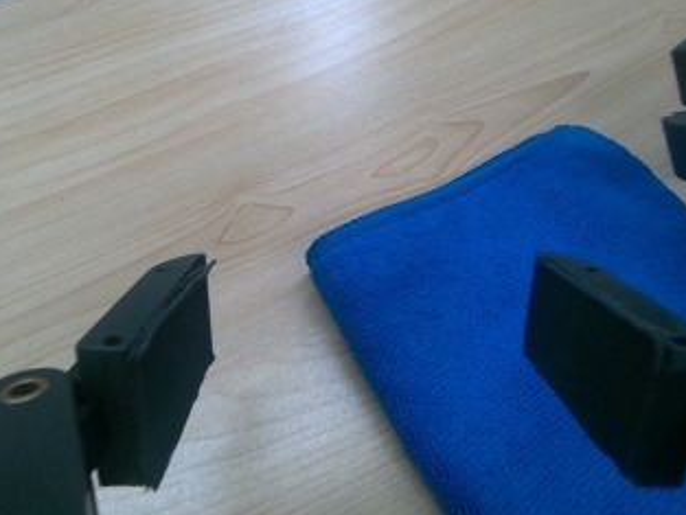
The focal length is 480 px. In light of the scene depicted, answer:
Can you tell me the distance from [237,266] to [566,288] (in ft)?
0.389

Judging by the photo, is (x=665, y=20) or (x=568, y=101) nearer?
(x=568, y=101)

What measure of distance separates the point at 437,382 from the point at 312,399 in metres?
0.040

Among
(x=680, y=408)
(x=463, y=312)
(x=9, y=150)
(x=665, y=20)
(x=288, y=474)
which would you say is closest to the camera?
(x=680, y=408)

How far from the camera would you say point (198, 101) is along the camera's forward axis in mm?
211

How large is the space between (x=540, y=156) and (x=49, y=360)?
0.651 feet

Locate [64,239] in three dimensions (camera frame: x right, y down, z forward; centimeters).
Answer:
(-10.4, -0.7, 17.2)

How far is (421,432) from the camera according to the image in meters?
0.144

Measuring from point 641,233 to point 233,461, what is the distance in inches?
6.76

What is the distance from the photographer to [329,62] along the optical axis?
232 mm

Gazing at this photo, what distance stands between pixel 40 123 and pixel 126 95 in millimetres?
38

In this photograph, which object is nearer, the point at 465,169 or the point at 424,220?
the point at 424,220

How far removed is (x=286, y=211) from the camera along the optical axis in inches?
7.38

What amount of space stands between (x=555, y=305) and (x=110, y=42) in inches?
9.25

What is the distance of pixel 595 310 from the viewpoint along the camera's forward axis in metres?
0.079

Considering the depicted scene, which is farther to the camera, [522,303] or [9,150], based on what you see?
[9,150]

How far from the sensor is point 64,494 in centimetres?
4.6

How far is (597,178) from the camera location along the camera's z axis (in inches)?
7.72

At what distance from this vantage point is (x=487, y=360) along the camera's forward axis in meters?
0.157

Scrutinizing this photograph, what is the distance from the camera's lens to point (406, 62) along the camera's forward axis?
0.236m

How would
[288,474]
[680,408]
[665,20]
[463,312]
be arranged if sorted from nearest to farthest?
[680,408] → [288,474] → [463,312] → [665,20]

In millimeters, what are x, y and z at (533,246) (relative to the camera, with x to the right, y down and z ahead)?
(70, -4, 180)

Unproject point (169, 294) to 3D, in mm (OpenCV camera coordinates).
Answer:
(-29, 6, 79)
